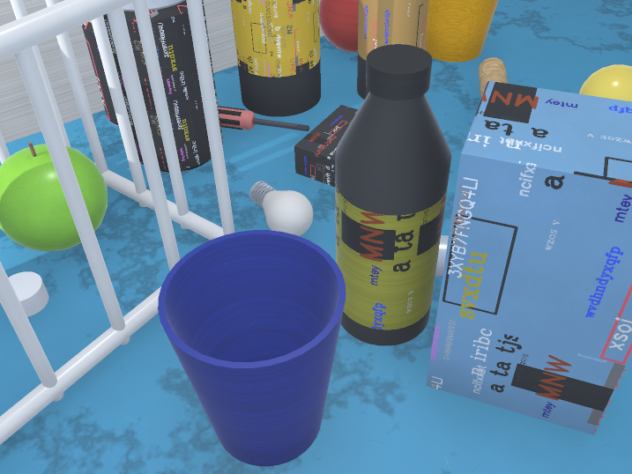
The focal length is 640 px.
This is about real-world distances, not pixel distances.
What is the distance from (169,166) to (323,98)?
0.220m

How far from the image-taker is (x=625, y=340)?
0.291 metres

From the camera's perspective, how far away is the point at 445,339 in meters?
0.334

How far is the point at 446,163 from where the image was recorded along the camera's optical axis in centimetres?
31.8

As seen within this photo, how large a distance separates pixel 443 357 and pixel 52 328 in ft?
0.794

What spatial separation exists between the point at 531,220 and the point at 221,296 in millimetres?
155

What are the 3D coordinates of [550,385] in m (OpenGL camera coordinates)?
(0.118, -0.075, -0.328)

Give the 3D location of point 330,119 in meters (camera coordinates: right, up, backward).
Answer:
(0.012, 0.097, -0.528)

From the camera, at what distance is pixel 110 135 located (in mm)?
570

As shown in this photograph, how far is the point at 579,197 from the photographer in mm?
253

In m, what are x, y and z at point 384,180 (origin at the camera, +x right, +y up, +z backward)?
(0.033, 0.027, -0.308)

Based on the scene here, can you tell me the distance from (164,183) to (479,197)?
311 mm

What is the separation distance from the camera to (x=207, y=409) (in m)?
0.304

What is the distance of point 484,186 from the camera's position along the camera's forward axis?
266 millimetres

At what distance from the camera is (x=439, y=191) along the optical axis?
32.2 centimetres

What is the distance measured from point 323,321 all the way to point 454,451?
3.87 inches

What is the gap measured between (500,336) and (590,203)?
0.091m

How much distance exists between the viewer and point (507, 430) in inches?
13.56
